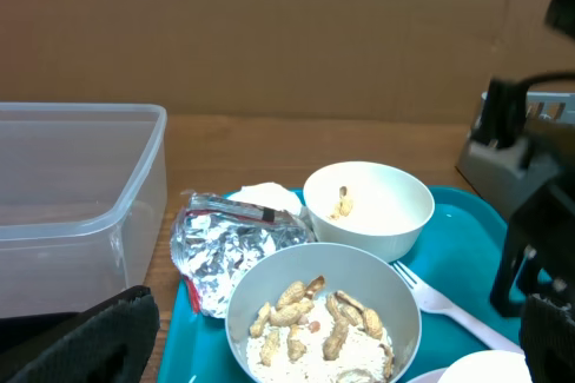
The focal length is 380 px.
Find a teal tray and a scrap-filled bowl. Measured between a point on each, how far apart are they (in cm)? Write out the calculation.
Teal tray: pixel (453, 257), depth ≈ 35.7 cm
Scrap-filled bowl: pixel (356, 272), depth ≈ 28.5 cm
Gap across the image ≈ 9.3 cm
Depth gap = 35.7 − 28.5 = 7.2 cm
Total distance = √(gap across the image² + depth gap²) = √(9.3² + 7.2²) = 11.8 cm
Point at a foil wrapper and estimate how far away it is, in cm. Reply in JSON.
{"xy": [227, 233], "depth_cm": 29.0}
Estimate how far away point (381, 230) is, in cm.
36.8
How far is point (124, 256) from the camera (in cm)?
24.1
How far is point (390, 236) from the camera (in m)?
0.303
